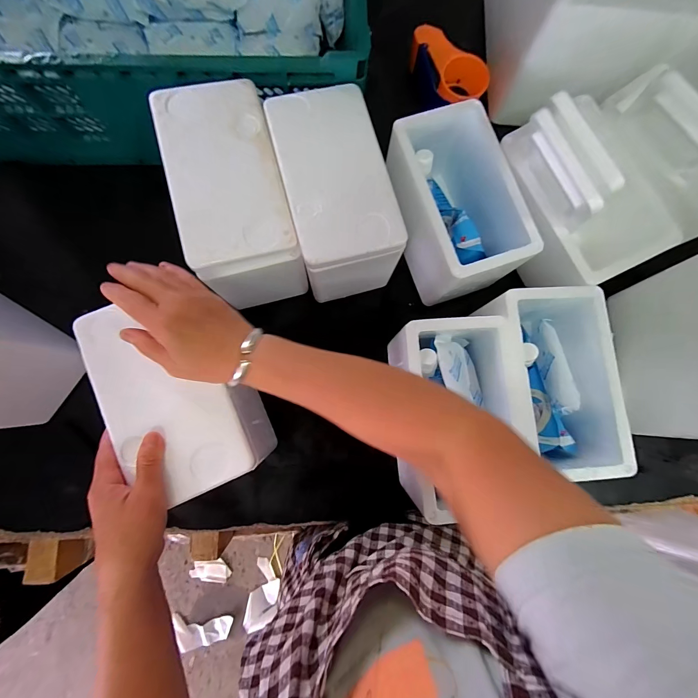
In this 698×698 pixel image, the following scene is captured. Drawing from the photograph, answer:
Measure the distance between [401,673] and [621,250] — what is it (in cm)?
54.9

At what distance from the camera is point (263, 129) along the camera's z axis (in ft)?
1.23

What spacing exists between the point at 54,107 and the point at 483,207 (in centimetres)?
60.8

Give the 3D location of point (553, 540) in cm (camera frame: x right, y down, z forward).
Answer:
(10.7, 10.0, 16.5)

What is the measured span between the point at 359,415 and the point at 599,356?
0.32 metres

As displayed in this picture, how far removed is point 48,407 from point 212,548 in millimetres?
311

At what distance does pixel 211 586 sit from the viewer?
1177 mm

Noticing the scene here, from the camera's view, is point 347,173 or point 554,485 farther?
point 347,173

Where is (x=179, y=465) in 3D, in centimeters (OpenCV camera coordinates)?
(-17.1, 11.8, 31.8)

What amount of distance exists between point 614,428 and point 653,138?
377 millimetres

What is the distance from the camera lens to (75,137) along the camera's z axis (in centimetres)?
47.4

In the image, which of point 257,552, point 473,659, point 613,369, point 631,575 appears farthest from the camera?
point 257,552

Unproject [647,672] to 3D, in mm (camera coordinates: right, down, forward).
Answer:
(116, 126, 122)

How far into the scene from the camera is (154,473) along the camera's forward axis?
0.983 ft

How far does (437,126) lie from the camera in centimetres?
42.3

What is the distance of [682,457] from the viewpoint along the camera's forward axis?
49.9 centimetres

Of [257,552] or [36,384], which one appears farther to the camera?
[257,552]

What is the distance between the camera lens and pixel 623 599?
0.14m

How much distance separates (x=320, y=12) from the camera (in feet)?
1.68

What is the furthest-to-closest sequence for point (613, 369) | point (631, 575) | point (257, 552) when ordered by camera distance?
point (257, 552) → point (613, 369) → point (631, 575)

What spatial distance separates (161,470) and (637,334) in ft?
2.08

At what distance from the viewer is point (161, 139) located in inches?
14.15

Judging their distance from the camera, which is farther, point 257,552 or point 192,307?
point 257,552
